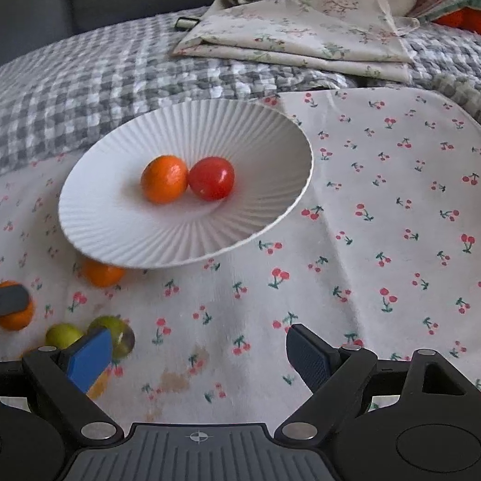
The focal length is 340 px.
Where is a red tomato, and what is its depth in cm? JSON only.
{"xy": [213, 174], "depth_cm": 27.2}
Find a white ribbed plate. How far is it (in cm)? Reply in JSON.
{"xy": [106, 215], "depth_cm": 28.0}
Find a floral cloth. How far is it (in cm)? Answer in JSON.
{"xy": [341, 29], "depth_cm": 38.9}
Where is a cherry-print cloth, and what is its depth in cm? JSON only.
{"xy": [415, 240], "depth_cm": 22.1}
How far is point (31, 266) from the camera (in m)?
0.291
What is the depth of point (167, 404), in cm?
19.1
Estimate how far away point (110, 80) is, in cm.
40.4
